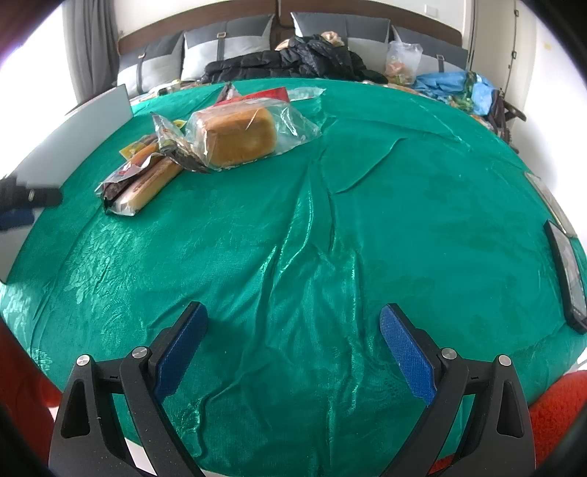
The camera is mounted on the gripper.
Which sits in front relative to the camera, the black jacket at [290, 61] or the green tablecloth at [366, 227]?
The green tablecloth is in front.

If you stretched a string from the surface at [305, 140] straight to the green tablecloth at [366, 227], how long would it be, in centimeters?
Roughly 11.7 cm in a straight line.

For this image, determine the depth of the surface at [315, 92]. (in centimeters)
35.9 cm from the camera.

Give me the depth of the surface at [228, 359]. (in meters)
Its depth is about 0.100 m.

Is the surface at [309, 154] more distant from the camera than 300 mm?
No

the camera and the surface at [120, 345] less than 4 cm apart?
No

